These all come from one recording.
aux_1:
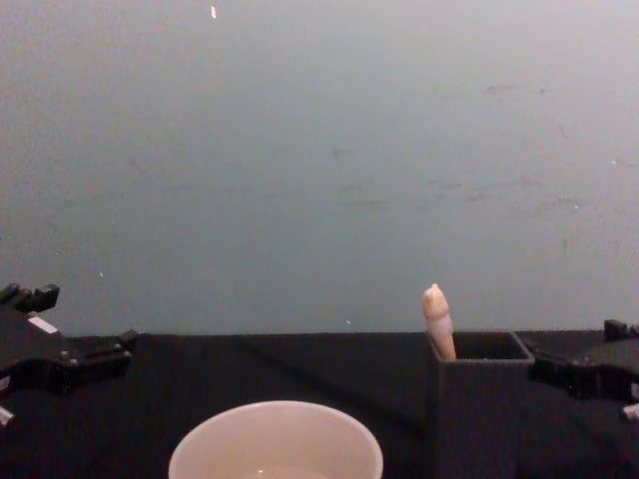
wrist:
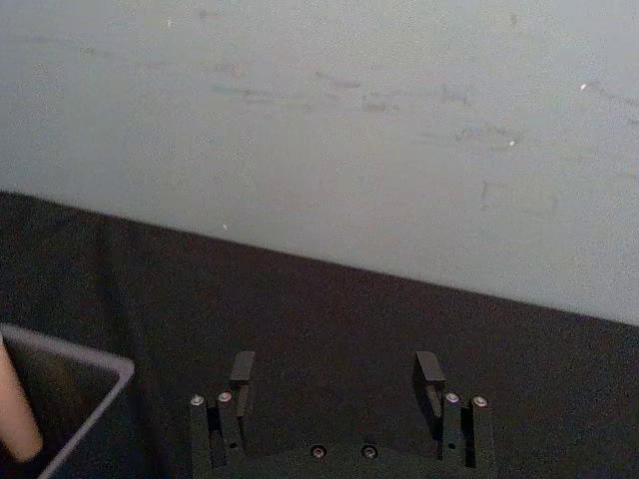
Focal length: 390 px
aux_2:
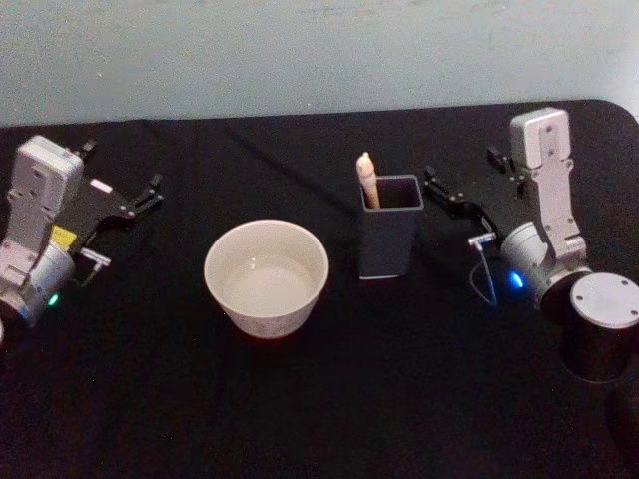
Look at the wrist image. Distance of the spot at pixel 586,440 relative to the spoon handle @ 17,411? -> 13.1 in.
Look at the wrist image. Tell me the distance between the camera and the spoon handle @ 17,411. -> 5.7 in.
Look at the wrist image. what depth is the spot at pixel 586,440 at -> 10.6 in.
